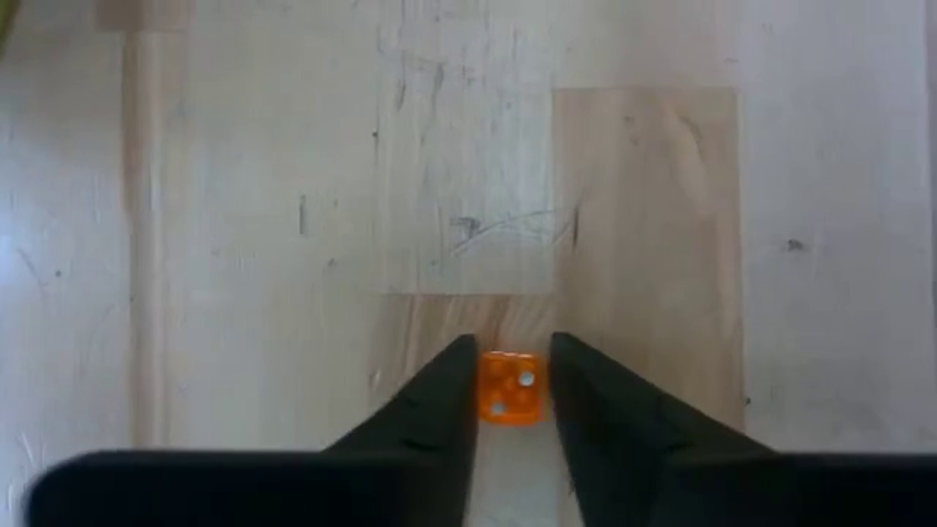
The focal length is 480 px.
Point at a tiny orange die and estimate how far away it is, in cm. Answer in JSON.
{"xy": [510, 388], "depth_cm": 10.3}
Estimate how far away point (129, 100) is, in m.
0.109
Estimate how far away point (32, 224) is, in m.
0.109
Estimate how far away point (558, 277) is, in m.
0.106
